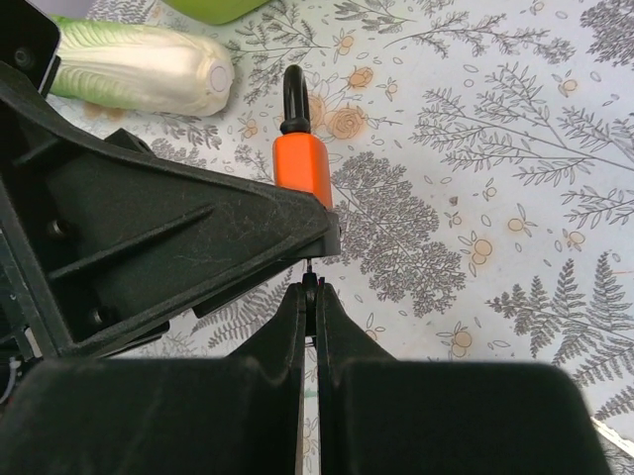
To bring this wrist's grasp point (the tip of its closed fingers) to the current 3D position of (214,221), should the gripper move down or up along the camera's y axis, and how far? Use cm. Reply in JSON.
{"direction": "up", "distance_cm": 2.5}

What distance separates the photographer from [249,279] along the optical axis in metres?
0.173

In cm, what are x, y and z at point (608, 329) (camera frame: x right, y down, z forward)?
(16.3, 4.9, 21.6)

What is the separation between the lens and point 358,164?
0.297 meters

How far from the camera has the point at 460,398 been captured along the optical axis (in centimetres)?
3.3

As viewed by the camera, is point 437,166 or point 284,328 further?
point 437,166

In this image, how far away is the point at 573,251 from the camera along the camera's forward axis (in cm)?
23.0

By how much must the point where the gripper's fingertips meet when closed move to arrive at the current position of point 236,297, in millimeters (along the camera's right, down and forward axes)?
(-35, 6, 26)

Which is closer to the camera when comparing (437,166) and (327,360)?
(327,360)

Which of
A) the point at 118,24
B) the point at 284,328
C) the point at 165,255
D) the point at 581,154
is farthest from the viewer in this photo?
the point at 118,24

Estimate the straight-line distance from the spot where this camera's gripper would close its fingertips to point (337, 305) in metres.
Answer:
0.032

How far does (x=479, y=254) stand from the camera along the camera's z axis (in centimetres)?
25.0

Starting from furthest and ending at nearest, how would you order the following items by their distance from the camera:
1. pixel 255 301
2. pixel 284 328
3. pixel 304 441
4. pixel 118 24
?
pixel 118 24 > pixel 255 301 > pixel 304 441 > pixel 284 328

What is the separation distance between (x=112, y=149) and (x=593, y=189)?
25.5 centimetres

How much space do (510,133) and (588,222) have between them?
7.4cm

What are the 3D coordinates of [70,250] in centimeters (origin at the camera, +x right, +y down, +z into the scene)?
(-7.5, 0.3, 11.7)

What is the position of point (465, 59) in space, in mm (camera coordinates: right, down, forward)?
(106, -131, 278)

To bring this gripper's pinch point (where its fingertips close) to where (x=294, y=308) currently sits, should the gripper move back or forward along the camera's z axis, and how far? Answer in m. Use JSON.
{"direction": "back", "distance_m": 0.034}

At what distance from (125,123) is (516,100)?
14.95 inches

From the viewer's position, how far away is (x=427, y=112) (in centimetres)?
28.3

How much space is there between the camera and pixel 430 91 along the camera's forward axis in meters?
0.285

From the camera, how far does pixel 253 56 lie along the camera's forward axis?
36.2 centimetres

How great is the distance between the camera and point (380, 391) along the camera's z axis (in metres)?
0.033

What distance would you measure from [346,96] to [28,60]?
0.212 meters

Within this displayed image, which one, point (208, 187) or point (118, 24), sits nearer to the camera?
point (208, 187)

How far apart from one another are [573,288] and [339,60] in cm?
24.1

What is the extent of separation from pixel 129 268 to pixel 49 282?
2.1 cm
